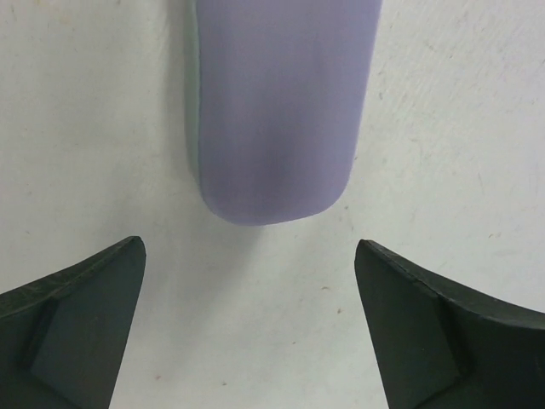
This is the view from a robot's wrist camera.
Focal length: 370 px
### What depth would a depth sensor at the camera report for point (83,74)?
16.0 centimeters

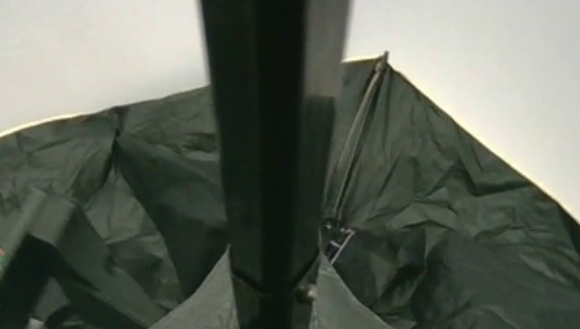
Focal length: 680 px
### What depth would a depth sensor at the camera report for point (360,328)?
9.5 centimeters

